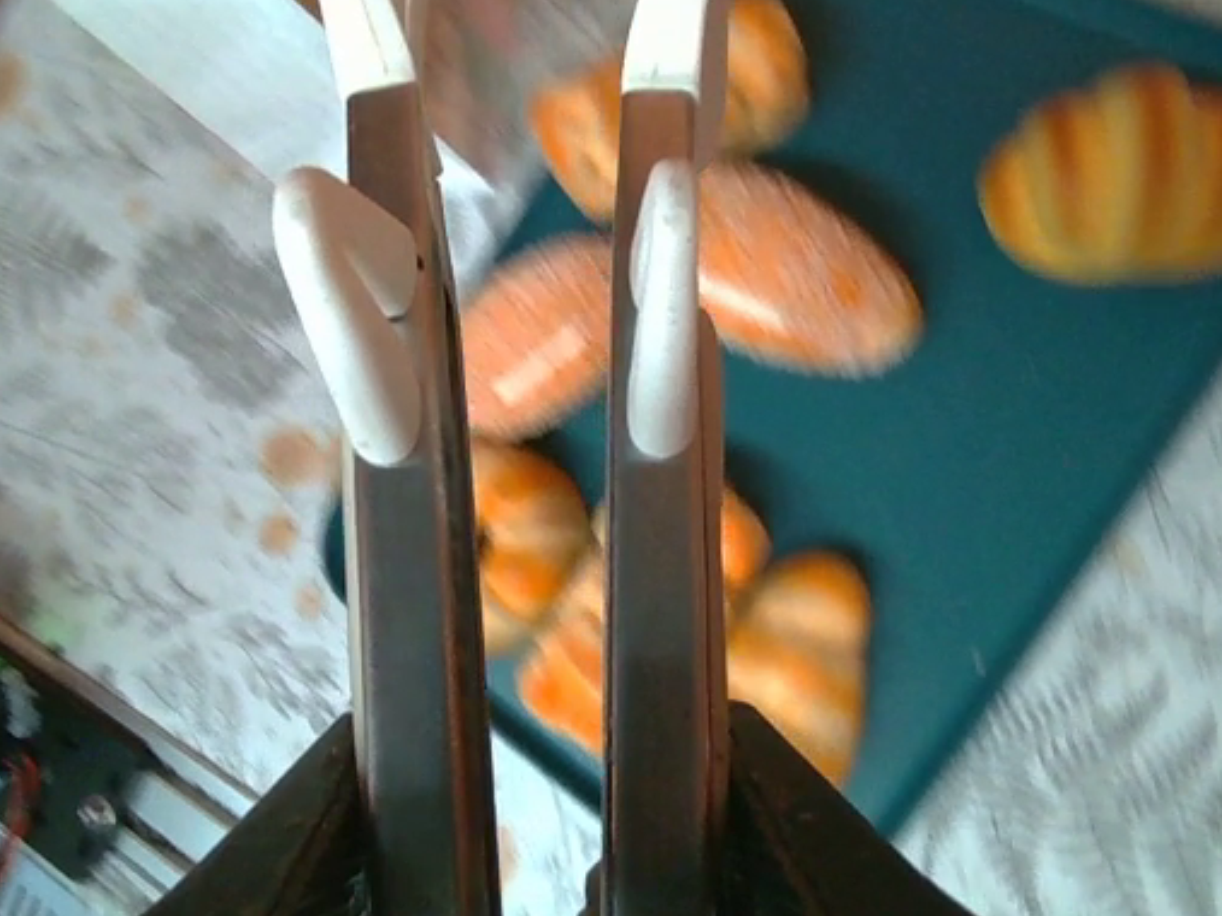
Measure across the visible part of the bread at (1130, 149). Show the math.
Real size ≈ 7.4 cm
Edges: (1127, 69), (1136, 281)
Apparent size = √((1136 − 1127)² + (281 − 69)²) = 212 px
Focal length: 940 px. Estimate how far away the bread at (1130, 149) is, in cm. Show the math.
Distance = focal length × real size / apparent size = 940 × 7.4 / 212 = 32.8 cm
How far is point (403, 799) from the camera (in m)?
0.076
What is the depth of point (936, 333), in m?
0.364
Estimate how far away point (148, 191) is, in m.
0.521
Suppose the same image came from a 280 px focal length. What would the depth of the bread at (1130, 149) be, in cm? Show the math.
Distance = focal length × real size / apparent size = 280 × 7.4 / 212 = 9.8 cm
